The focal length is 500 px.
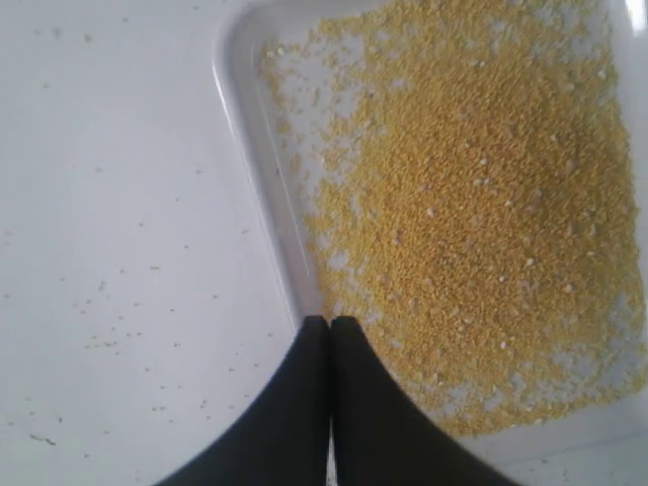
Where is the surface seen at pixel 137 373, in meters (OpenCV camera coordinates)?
(-0.097, 0.080, 0.261)

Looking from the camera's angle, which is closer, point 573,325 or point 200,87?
point 200,87

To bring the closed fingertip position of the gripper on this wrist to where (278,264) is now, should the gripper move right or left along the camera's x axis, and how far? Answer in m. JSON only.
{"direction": "left", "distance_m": 0.023}

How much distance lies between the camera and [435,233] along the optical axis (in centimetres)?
24.2

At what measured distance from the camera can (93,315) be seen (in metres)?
0.254

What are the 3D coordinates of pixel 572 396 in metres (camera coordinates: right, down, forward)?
(0.134, 0.094, 0.270)

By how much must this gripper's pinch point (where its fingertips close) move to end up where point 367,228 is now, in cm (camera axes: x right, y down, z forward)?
(2.0, -2.8, 12.4)

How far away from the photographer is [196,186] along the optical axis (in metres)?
0.240

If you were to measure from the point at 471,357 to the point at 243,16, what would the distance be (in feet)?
0.656

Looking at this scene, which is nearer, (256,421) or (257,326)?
(256,421)

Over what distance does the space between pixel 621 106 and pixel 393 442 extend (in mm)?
224

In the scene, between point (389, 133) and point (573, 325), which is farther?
point (573, 325)

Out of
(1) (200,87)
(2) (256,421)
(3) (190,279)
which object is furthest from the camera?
(3) (190,279)

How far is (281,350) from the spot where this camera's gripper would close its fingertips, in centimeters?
14.8

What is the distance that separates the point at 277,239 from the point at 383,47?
0.330 feet

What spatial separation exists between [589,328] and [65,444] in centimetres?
28.3

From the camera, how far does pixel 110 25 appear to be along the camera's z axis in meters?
0.223

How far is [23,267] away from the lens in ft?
0.810

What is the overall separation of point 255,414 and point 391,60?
18.6 centimetres

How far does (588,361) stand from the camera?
0.264m

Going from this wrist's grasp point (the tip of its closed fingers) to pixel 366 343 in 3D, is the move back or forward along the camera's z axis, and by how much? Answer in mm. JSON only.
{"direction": "back", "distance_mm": 20}

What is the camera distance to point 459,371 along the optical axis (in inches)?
10.33

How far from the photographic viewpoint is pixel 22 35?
0.223 metres

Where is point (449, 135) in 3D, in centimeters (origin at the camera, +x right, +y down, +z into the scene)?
(5.9, -4.0, 23.3)

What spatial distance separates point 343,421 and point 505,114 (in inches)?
7.48

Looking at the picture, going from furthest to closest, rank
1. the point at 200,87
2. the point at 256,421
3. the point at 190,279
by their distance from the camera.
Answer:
the point at 190,279, the point at 200,87, the point at 256,421

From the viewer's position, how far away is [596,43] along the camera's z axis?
0.227 meters
